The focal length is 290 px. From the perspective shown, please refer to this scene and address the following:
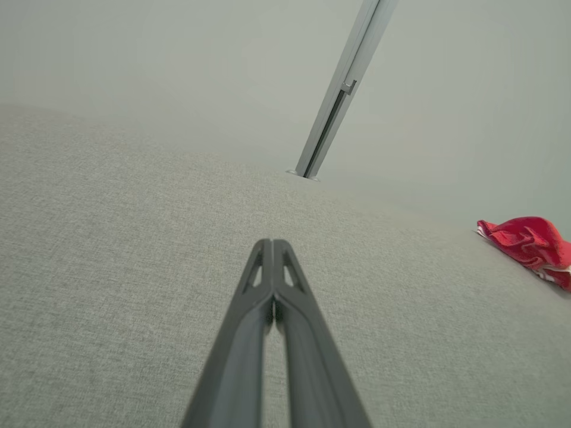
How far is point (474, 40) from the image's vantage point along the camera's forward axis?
2.216 ft

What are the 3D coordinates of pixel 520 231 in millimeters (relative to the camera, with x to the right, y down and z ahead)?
(409, 30, 506)

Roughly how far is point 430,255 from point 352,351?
223 millimetres

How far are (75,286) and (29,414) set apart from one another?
0.250 ft

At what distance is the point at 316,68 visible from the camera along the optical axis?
2.298 feet

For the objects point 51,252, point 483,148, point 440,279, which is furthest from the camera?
point 483,148

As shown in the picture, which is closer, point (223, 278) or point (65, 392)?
point (65, 392)

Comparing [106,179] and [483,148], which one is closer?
[106,179]

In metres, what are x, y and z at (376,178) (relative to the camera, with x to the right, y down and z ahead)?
(0.262, -0.104, 0.859)

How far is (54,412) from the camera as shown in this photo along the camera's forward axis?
13.5 cm

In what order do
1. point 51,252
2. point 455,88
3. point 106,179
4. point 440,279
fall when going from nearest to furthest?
1. point 51,252
2. point 106,179
3. point 440,279
4. point 455,88

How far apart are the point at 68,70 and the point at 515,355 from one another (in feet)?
3.133

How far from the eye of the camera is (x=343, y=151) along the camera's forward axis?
0.816 metres

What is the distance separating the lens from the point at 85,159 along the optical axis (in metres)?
0.310

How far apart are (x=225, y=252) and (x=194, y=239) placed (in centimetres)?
3.1

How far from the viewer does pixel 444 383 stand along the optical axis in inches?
8.86

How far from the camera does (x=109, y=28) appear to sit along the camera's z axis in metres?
0.630

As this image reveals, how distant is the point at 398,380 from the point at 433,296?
12.3cm

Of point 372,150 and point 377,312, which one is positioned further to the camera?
point 372,150

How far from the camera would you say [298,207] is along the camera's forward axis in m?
0.373

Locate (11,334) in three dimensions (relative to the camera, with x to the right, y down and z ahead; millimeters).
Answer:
(-155, 68, 153)

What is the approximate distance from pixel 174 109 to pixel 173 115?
0.013 m

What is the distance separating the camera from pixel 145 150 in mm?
377
